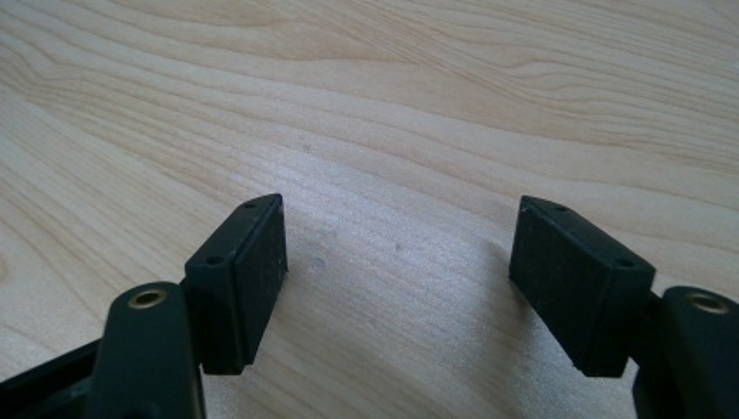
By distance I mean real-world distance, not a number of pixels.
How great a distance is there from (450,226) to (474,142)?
3.3cm

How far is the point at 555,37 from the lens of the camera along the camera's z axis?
0.152 meters

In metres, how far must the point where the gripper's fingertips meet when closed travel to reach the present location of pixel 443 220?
0.014

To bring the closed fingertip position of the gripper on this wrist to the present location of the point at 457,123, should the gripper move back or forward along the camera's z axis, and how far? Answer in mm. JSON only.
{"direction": "forward", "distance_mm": 18}

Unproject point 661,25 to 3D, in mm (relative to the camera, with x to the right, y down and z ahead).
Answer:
(121, -76, 156)

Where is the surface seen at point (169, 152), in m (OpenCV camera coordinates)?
(-0.066, -0.019, 0.125)

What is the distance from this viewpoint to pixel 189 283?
0.212 feet

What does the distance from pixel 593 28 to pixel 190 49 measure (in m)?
0.163

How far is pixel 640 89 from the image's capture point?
0.139m

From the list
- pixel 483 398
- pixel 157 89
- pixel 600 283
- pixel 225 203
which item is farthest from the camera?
pixel 157 89

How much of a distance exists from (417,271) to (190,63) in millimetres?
116

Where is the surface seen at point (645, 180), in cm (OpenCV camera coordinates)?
(8.8, -0.9, 12.0)

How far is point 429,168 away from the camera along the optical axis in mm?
122

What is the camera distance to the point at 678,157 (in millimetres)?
124

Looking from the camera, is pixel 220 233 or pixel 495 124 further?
pixel 495 124

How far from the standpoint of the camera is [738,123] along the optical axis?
131 millimetres

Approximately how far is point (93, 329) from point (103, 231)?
0.094 feet

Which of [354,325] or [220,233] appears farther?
[354,325]

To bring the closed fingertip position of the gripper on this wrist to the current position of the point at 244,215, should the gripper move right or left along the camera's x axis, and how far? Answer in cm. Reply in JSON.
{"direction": "left", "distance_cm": 3.6}

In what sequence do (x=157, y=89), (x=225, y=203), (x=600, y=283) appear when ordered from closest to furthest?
(x=600, y=283)
(x=225, y=203)
(x=157, y=89)

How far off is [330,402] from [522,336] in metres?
0.051

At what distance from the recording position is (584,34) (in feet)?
0.502

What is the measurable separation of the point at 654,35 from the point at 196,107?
182 mm

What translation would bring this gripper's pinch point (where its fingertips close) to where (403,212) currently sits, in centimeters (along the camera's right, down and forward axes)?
(0.2, -0.6, 0.2)

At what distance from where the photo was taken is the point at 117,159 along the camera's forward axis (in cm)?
12.3

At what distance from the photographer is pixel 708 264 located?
0.106 m

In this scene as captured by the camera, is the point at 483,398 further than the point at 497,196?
No
